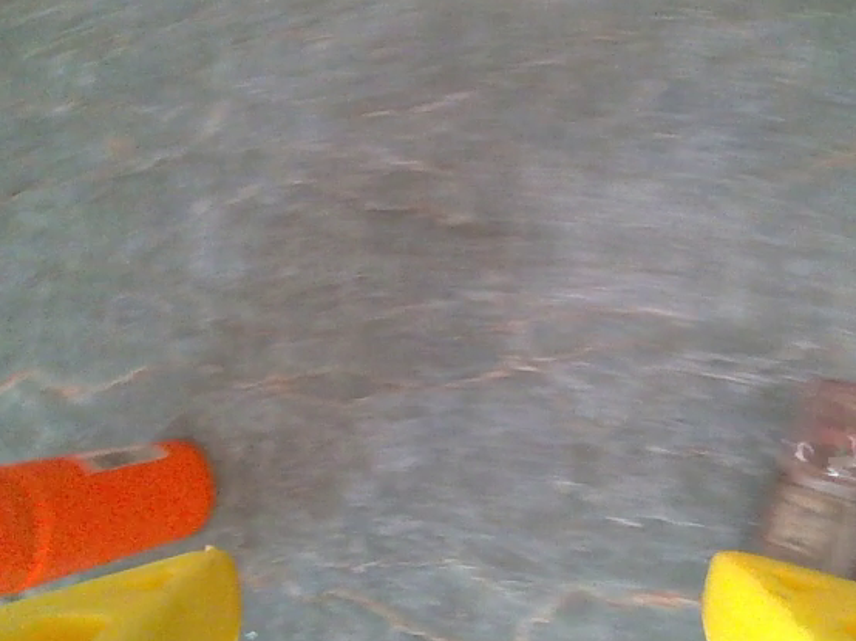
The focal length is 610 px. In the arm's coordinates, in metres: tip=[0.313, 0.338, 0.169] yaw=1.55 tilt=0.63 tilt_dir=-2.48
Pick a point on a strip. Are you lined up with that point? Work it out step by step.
Strip: pixel (849, 496)
Where the gripper would land if lowered vertically: (637, 454)
Offset right in the picture: about 0.070 m
Offset up in the picture: about -0.012 m
Picture right, in the arm's axes = (cos(yaw), sin(yaw)) = (cos(1.55), sin(1.55)) = (0.021, 1.000)
Picture up, in the arm's axes = (-sin(yaw), cos(yaw)) = (-1.000, 0.021)
Move = offset right * picture right + offset up * picture up = 0.070 * (0.021, 1.000) + (-0.012) * (-1.000, 0.021) = (0.013, 0.070) m
Goal = tip + move = (0.313, 0.338) + (0.013, 0.070) = (0.326, 0.408) m
Length of the move = sqrt(0.013^2 + 0.070^2) = 0.071 m
Lined up (within 0.02 m)? 0.071 >= 0.02, so no
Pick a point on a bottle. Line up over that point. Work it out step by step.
Bottle: pixel (84, 518)
Where the gripper would land if lowered vertically: (637, 454)
Offset right in the picture: about -0.215 m
Offset up in the picture: about -0.029 m
Picture right, in the arm's axes = (cos(yaw), sin(yaw)) = (cos(1.55), sin(1.55)) = (0.021, 1.000)
Picture up, in the arm's axes = (-sin(yaw), cos(yaw)) = (-1.000, 0.021)
Move = offset right * picture right + offset up * picture up = -0.215 * (0.021, 1.000) + (-0.029) * (-1.000, 0.021) = (0.024, -0.216) m
Goal = tip + move = (0.313, 0.338) + (0.024, -0.216) = (0.337, 0.122) m
Length of the move = sqrt(0.024^2 + (-0.216)^2) = 0.217 m
Lined up to begin with (within 0.02 m)? 0.217 >= 0.02, so no
